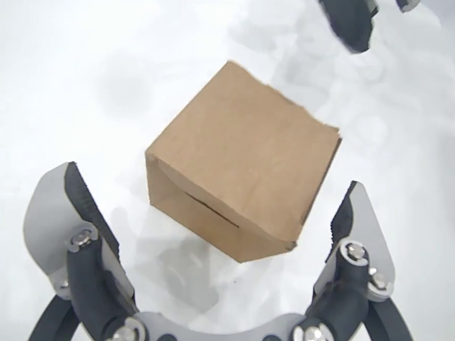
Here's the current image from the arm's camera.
- Depth reading at the carton, in cm?
- 11.8 cm
- What's the minimum gripper opening that fits around the carton, in cm?
- 7.8 cm
